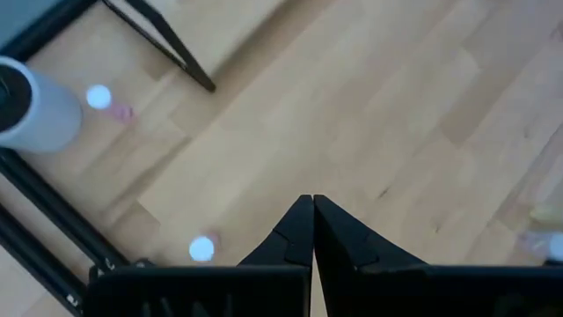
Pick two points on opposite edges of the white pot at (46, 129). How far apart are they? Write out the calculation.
Real size ≈ 9.6 cm
Edges: (40, 75), (40, 151)
Size in the image = 151 − 75 = 76 px
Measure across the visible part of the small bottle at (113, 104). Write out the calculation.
Real size ≈ 6.6 cm
Edges: (87, 91), (133, 114)
Size in the image = √((133 − 87)² + (114 − 91)²) = 51 px
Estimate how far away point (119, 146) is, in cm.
38.0
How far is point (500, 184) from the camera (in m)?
0.404
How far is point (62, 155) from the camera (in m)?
0.374
